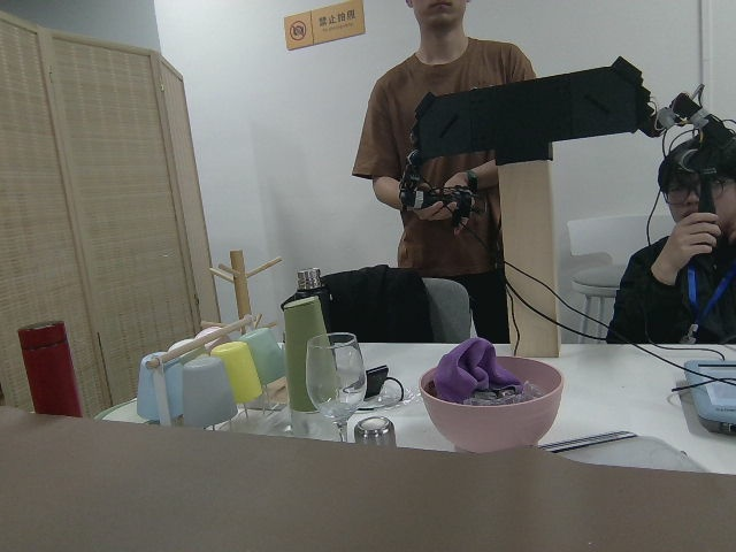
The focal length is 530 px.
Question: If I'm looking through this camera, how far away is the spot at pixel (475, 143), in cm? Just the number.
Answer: 105.9

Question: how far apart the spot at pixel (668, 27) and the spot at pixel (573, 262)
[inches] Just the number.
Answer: 37.3

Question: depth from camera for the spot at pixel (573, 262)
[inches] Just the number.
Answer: 85.8

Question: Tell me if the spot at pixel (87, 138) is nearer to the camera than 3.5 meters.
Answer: Yes

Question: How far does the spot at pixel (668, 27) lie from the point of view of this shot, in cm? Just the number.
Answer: 200.3

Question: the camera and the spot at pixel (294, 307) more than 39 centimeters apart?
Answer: Yes

